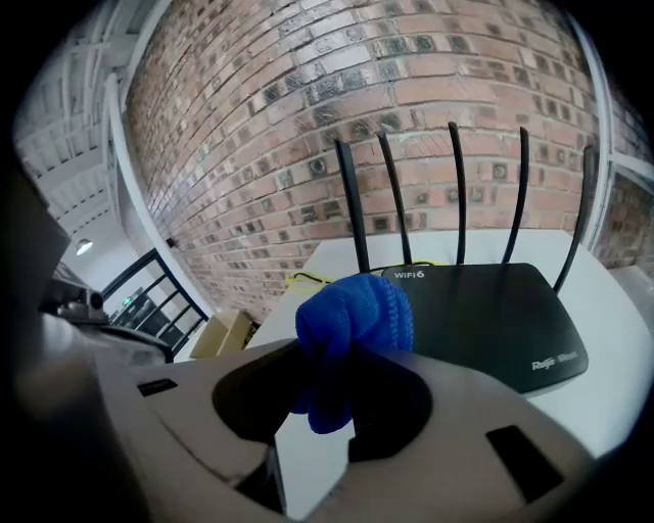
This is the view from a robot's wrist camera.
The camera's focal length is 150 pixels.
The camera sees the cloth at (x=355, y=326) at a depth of 8.6 cm.
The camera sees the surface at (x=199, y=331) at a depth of 119.0 cm.
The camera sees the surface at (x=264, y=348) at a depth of 8.1 cm.
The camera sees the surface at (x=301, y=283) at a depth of 33.7 cm.
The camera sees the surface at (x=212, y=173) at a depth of 50.1 cm.
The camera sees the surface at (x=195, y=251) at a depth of 94.1 cm.
